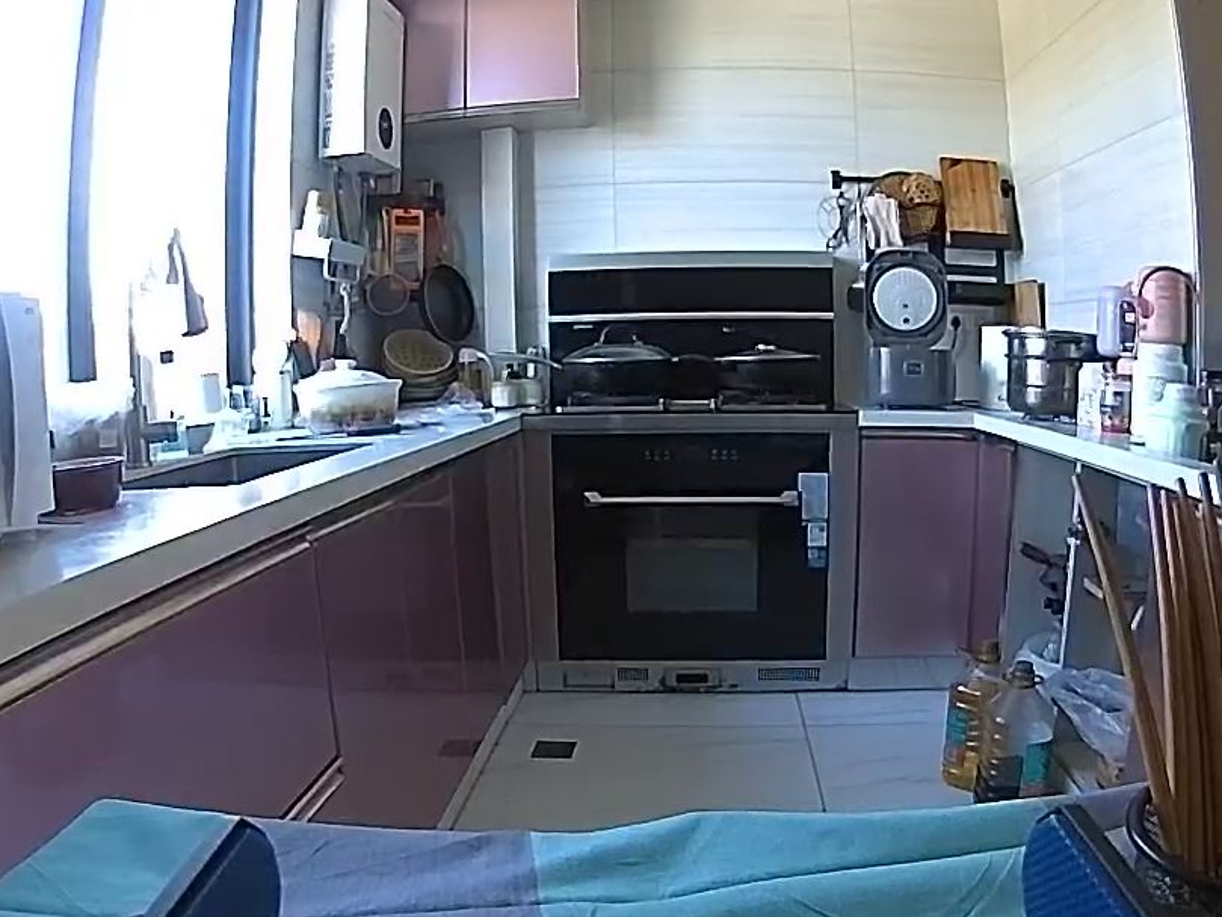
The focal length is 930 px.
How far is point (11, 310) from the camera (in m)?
0.709
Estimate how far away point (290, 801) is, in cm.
105.4
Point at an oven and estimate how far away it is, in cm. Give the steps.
Position in the image: (694, 553)
Opposite edges: (533, 549), (852, 549)
Apparent span = 852 - 533 = 319 px
Actual span ≈ 84.0 cm
Depth = focal length · actual span / apparent span = 930 · 84.0 / 319 = 244.9 cm
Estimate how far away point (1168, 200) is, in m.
1.649
